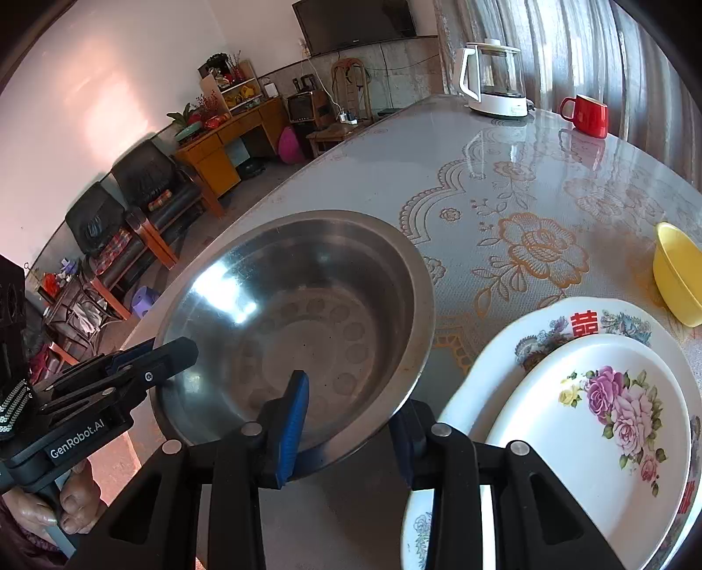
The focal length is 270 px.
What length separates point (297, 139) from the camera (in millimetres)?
2228

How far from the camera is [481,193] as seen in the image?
0.786 ft

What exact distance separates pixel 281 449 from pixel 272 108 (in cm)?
296.2

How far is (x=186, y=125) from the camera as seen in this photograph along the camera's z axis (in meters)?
1.825

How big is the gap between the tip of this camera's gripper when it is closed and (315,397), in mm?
34

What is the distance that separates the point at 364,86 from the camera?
1.567 metres

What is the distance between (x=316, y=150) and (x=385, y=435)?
7.411ft

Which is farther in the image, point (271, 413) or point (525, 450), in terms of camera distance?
point (271, 413)

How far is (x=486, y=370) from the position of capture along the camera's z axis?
0.339 feet

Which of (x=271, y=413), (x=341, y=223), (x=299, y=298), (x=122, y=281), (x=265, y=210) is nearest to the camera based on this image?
(x=271, y=413)

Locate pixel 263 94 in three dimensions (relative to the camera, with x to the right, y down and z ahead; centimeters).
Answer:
(-87.8, -228.0, 213.0)

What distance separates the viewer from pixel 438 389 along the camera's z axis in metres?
0.144

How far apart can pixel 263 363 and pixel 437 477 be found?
0.454 ft

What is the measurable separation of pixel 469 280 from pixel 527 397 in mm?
108

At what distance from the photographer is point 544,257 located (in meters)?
0.174

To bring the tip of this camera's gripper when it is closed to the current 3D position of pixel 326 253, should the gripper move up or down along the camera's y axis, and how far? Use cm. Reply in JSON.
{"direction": "up", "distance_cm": 7.1}

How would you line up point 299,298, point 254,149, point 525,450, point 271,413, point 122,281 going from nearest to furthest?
point 525,450 → point 271,413 → point 299,298 → point 122,281 → point 254,149

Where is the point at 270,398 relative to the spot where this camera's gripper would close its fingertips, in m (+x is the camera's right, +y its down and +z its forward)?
(-0.048, 0.022, 0.029)

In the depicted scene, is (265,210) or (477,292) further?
(265,210)

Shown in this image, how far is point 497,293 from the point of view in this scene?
16.9 cm

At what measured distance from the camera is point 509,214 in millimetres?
212

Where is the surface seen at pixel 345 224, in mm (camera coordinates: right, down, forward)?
(0, -49, 158)

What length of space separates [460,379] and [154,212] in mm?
2567

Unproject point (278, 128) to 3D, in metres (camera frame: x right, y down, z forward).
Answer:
(-0.683, -1.827, 2.278)

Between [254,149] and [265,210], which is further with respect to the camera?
[254,149]

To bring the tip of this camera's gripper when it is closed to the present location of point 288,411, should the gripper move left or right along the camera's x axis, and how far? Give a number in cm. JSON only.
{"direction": "left", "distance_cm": 2.2}

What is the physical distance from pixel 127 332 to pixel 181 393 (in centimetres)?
226.2
